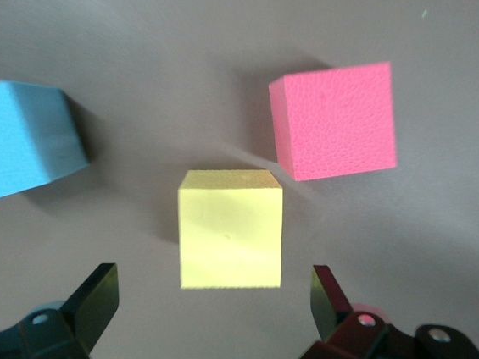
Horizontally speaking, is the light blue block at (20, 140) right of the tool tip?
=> No
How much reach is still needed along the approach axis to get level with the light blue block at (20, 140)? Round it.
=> 2 centimetres
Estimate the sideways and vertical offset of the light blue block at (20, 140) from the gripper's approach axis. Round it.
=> 11 centimetres to the left and 7 centimetres up
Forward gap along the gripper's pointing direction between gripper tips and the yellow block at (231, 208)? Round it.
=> 3 centimetres
